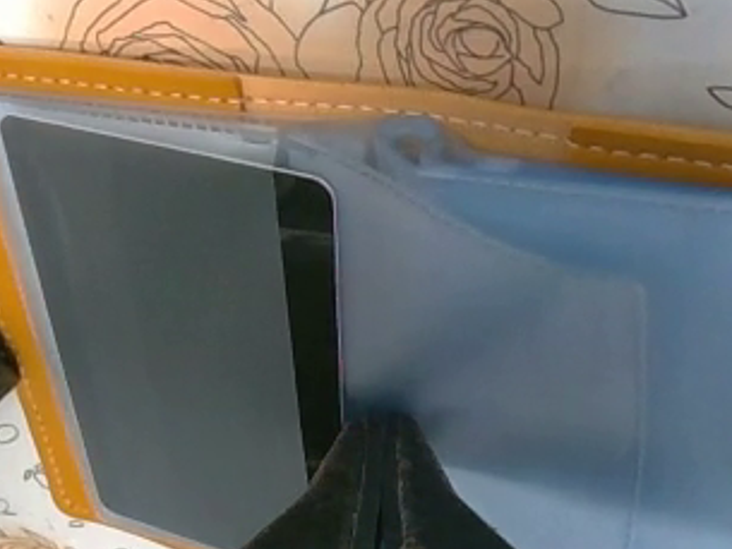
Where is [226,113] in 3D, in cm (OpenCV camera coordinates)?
(-1.9, -2.2, 13.2)

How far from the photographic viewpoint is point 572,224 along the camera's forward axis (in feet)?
0.40

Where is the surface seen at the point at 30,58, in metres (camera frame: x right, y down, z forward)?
(-0.048, -0.031, 0.138)

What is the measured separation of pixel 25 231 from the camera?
0.16 meters

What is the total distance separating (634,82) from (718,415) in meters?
0.05

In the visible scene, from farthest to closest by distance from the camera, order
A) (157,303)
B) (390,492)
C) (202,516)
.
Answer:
(202,516) → (157,303) → (390,492)

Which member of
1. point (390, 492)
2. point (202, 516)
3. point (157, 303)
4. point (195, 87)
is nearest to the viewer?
point (390, 492)

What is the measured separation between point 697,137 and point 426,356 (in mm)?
50

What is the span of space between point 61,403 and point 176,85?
7.4 cm

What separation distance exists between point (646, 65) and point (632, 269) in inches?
1.04

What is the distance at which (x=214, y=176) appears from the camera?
136mm

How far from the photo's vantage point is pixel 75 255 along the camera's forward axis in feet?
0.51

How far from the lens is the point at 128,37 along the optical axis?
0.13 meters

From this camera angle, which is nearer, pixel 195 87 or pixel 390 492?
pixel 390 492

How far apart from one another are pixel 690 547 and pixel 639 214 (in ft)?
0.19

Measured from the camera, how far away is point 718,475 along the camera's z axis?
13.3 cm

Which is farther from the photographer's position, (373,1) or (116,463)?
(116,463)

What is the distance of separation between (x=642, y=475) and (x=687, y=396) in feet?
0.06

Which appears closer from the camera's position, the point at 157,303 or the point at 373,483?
the point at 373,483

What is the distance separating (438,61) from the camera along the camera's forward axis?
12.0 centimetres

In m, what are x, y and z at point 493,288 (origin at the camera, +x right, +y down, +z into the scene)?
(0.018, 0.002, 0.131)

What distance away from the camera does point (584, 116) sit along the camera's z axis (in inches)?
4.64

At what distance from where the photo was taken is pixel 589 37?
112 mm
